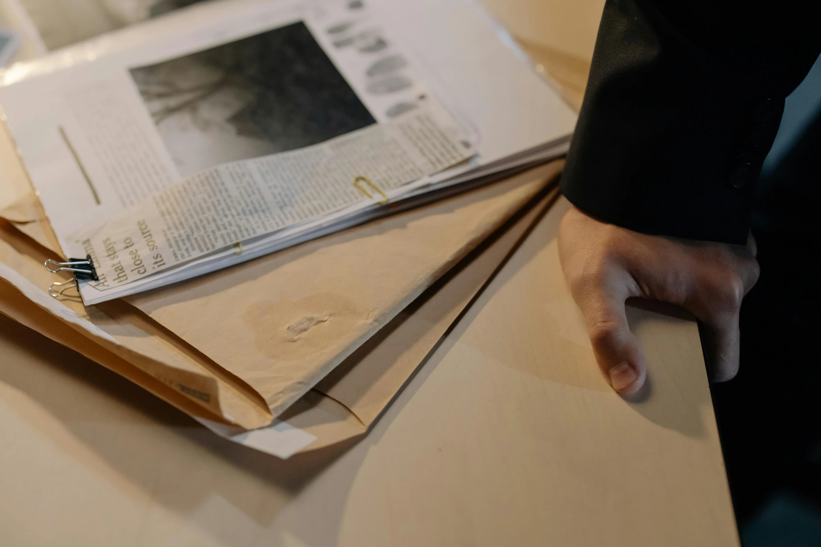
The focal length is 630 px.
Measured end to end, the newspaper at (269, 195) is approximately 25.0 cm.
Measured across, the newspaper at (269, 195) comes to 4.5 cm.
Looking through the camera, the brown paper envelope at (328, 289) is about 35.7 cm away.
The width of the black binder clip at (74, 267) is 1.6 cm.
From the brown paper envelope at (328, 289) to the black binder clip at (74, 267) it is 14.0 cm.
